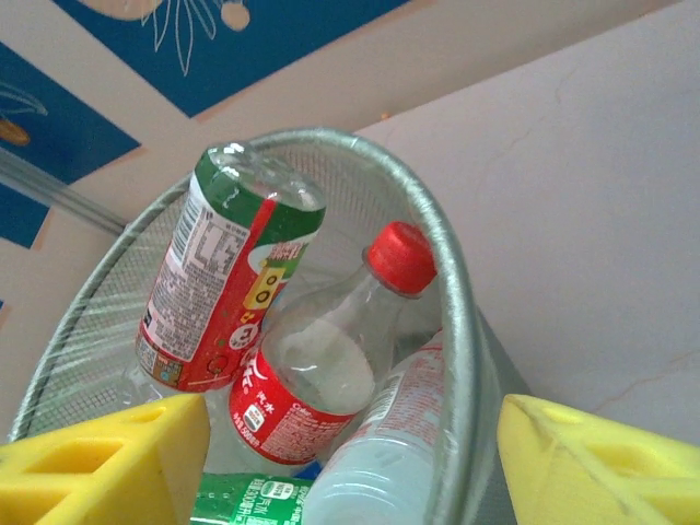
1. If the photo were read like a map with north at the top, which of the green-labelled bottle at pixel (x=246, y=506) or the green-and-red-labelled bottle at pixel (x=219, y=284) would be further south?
The green-labelled bottle
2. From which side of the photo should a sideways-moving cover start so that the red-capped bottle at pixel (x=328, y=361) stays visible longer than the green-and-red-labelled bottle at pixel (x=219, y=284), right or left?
Left
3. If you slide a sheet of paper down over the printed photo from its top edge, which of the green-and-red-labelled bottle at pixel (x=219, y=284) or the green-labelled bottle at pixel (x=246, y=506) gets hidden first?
The green-and-red-labelled bottle
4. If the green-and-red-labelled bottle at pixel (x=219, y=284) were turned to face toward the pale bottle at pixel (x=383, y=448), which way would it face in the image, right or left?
Right
